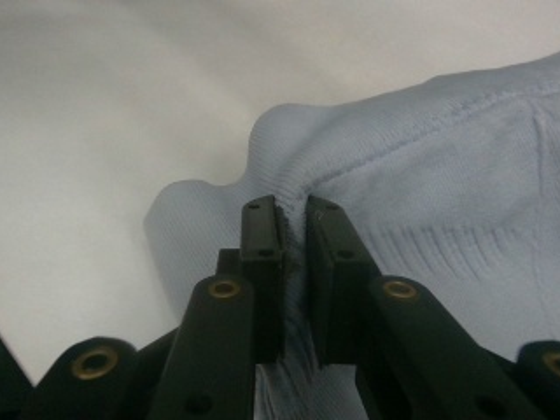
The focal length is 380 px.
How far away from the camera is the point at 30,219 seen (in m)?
0.142

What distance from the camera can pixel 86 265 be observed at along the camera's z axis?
0.137m

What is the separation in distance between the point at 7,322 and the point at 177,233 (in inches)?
2.71

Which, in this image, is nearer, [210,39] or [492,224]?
[492,224]

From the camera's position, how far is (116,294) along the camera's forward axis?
0.134 meters

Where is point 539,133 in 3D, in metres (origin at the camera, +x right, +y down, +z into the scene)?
(0.087, -0.026, 0.133)

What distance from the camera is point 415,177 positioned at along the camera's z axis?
0.366 ft

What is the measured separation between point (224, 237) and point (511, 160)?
0.314ft

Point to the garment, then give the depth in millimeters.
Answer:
[483,175], 123 millimeters

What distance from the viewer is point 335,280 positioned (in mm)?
72

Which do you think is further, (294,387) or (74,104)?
(74,104)

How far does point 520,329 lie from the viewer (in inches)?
4.57

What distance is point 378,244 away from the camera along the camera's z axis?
10.9 centimetres

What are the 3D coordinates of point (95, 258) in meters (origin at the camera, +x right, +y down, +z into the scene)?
(-0.070, 0.018, 0.139)

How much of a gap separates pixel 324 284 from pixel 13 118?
0.165m

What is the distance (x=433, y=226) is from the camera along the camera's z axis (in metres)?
0.117

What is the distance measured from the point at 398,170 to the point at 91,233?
0.113 meters
